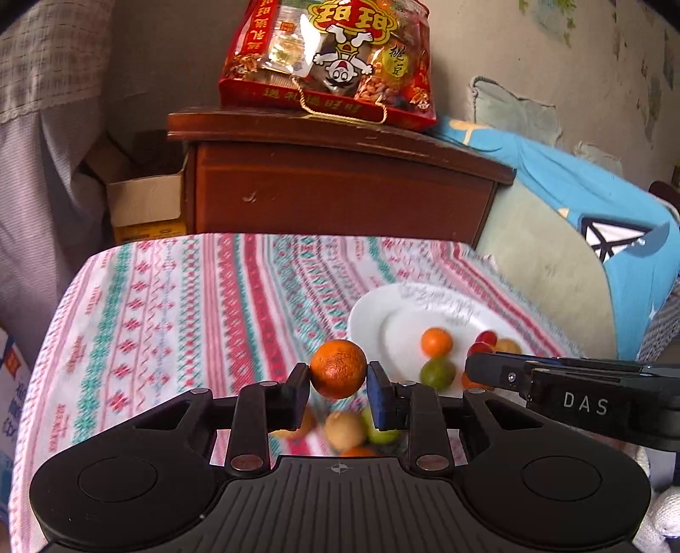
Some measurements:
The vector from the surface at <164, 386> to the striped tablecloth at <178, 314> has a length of 8 centimeters.
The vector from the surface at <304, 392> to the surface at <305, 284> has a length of 22 centimeters.
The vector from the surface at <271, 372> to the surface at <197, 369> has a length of 6 centimeters.
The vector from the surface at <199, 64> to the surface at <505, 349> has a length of 77 centimeters.
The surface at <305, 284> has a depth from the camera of 34 centimeters.
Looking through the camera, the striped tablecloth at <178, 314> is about 27 centimeters away.
